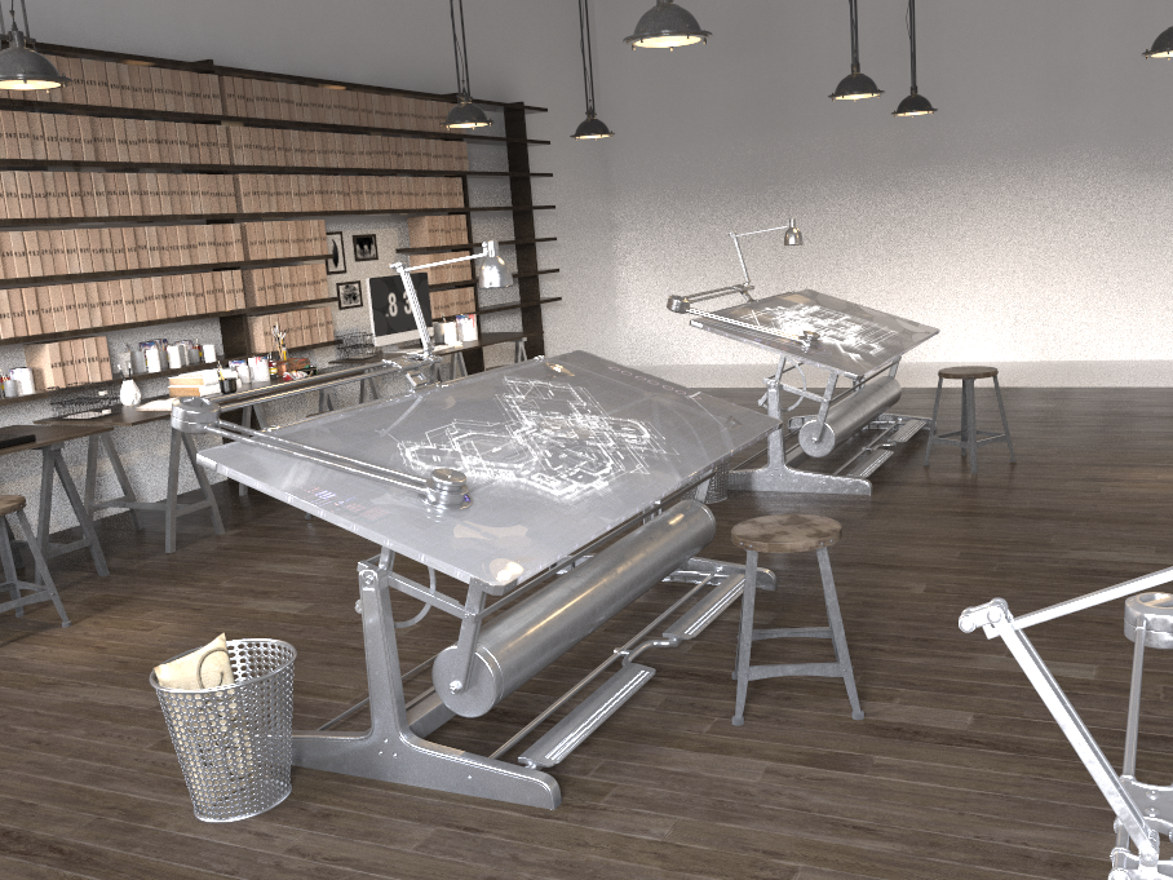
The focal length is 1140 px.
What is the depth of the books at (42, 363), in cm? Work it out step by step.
Endpoints: (42, 343), (48, 390)
Actual size ≈ 23.0 cm
Size in pixels = √((48 - 42)² + (390 - 343)²) = 47 px
Depth = focal length × actual size / size in pixels = 1140 × 23.0 / 47 = 557.9 cm
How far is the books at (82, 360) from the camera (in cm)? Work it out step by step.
Endpoints: (78, 338), (85, 383)
Actual size ≈ 22.9 cm
Size in pixels = √((85 - 78)² + (383 - 338)²) = 46 px
Depth = focal length × actual size / size in pixels = 1140 × 22.9 / 46 = 567.5 cm
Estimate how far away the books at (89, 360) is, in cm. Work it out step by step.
Endpoints: (88, 337), (94, 382)
Actual size ≈ 23.5 cm
Size in pixels = √((94 - 88)² + (382 - 337)²) = 45 px
Depth = focal length × actual size / size in pixels = 1140 × 23.5 / 45 = 595.3 cm
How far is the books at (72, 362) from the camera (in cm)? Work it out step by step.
Endpoints: (67, 340), (71, 385)
Actual size ≈ 22.9 cm
Size in pixels = √((71 - 67)² + (385 - 340)²) = 45 px
Depth = focal length × actual size / size in pixels = 1140 × 22.9 / 45 = 580.1 cm
